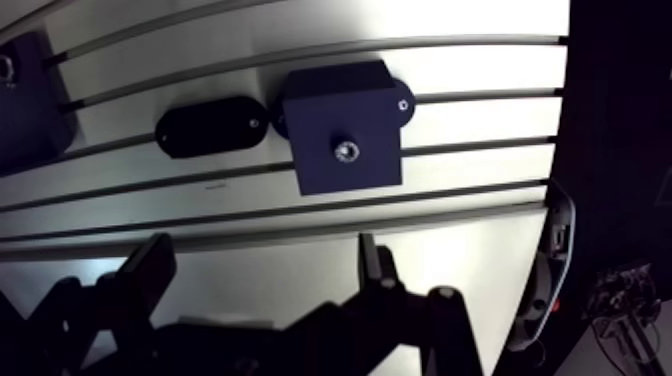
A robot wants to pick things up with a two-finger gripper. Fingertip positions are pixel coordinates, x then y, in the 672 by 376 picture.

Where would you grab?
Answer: [[283, 138], [406, 123]]

